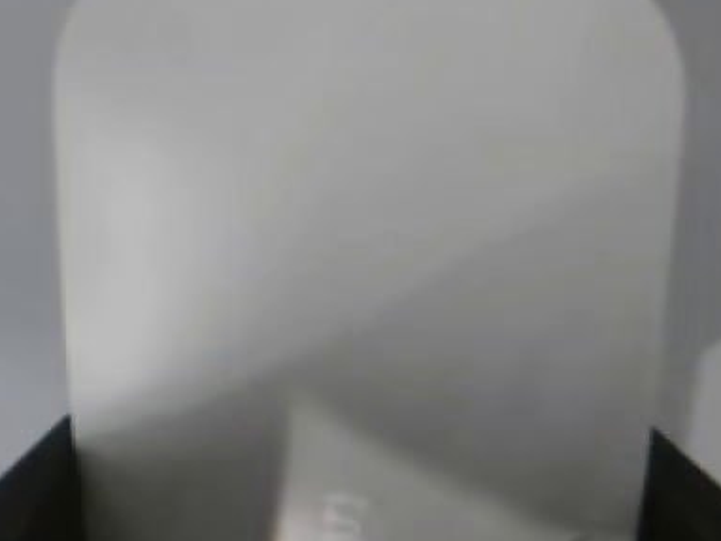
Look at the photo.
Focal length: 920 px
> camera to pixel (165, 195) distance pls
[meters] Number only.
0.092
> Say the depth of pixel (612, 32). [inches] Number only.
3.4
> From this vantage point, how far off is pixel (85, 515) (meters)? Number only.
0.102
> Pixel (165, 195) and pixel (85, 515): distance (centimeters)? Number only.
3.7
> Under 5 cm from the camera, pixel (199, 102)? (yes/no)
No.
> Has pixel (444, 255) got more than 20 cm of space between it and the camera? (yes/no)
No.
